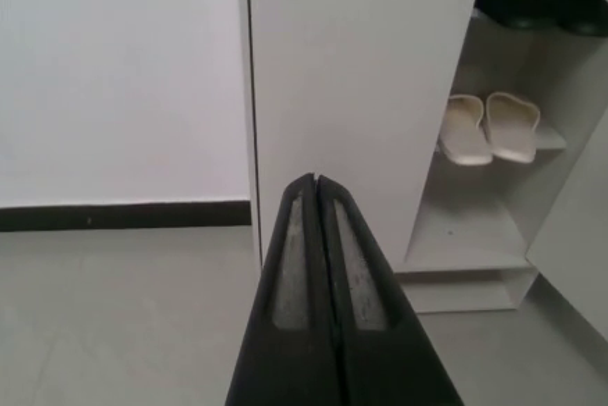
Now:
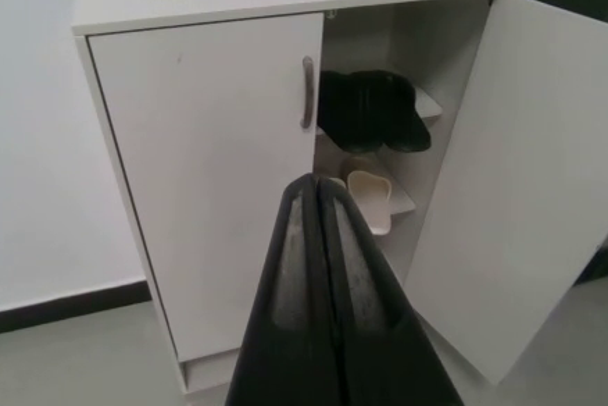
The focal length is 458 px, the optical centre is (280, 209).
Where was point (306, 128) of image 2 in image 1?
out of view
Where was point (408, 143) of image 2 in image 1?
[592, 24]
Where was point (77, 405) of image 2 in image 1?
[152, 307]
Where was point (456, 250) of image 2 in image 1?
out of view
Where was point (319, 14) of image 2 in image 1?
out of view
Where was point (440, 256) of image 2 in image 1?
[596, 200]
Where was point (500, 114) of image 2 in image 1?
out of view
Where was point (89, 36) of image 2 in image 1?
out of view
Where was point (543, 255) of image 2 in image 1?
out of view
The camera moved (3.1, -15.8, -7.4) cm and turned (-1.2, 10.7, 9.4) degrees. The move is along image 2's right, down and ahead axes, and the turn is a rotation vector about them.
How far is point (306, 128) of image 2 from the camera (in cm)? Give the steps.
In image 1: out of view, so can't triangulate
Depth ≈ 52.9 cm
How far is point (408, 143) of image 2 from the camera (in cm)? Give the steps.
In image 1: (592, 24)
Lens distortion: small
Without the rotation = (592, 24) rotated by (1.2, -10.7, -9.4) degrees = (451, -7)
Shift in y = -7 - 143 = -150 px
Pixels from centre = -7 - 209 = -216 px
Depth = (focal length × move down - pixels from centre × move ahead) / shift = (458 × (-15.8) - (-216) × (-7.4)) / (-150) = (-7236.4 - 1598.4) / (-150) = -8834.8 / (-150) = 58.9 cm
